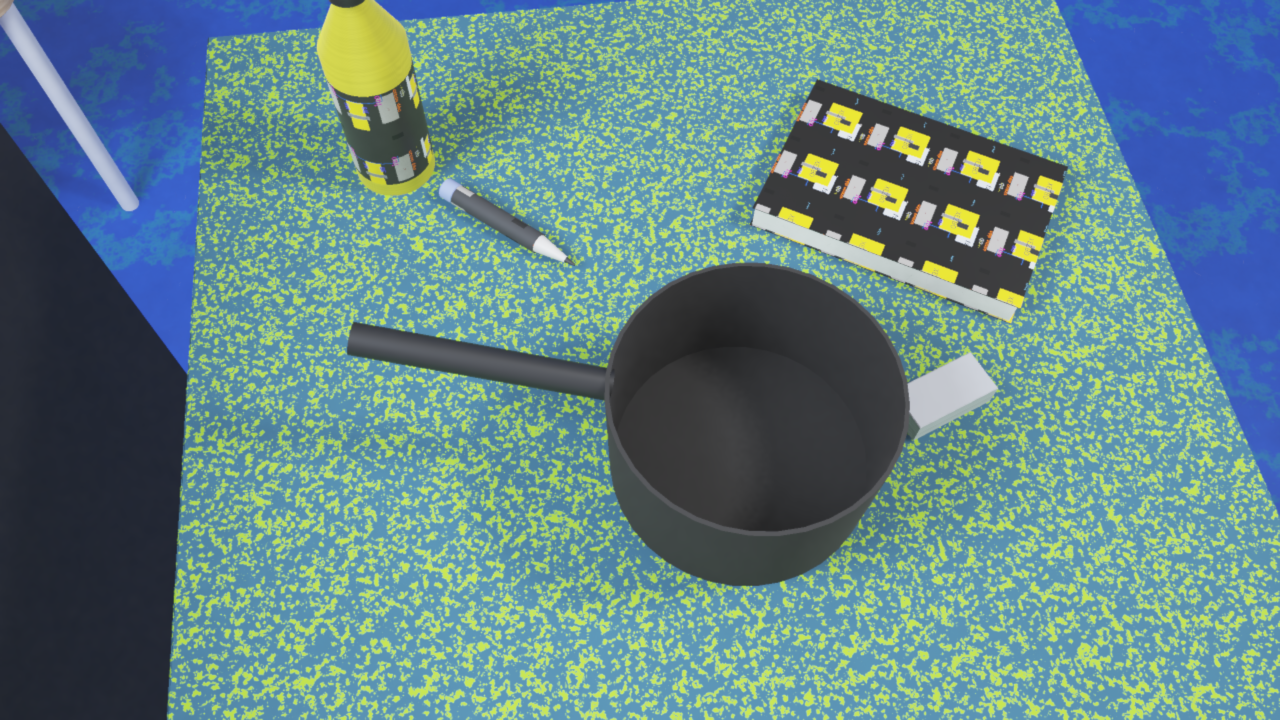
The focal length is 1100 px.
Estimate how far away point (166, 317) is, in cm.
171.1
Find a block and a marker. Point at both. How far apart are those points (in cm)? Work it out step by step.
Block: at (947, 394), depth ≈ 82.6 cm
Marker: at (500, 220), depth ≈ 90.1 cm
Gap across the image ≈ 37.2 cm
Depth gap = 90.1 - 82.6 = 7.5 cm
Straight-line distance = sqrt(gap across the image^2 + depth gap^2) = sqrt(37.2^2 + 7.5^2) = 37.9 cm
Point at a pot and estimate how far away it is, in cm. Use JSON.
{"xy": [723, 414], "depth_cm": 83.6}
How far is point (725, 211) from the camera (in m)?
0.93
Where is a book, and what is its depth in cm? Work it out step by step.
Position in the image: (911, 199)
Edges: (779, 154), (1041, 245)
Apparent size = sqrt((1041 - 779)^2 + (245 - 154)^2) = 277 px
Physical size ≈ 22.6 cm
Distance = focal length * physical size / apparent size = 1100 * 22.6 / 277 = 89.7 cm
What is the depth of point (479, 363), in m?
0.71
